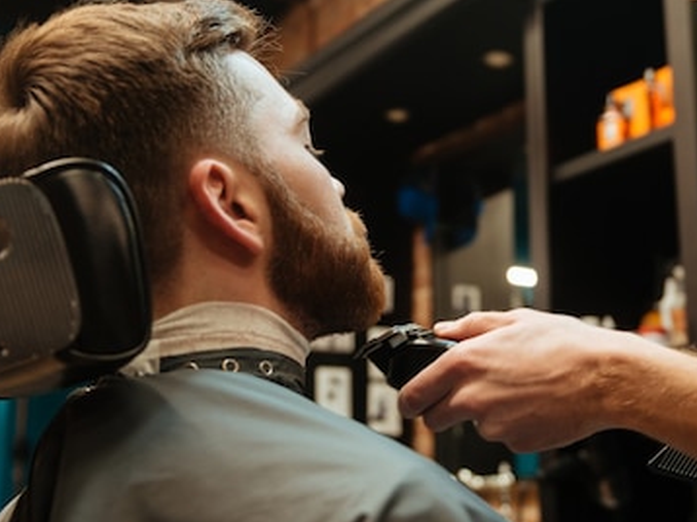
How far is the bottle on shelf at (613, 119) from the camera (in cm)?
270.5
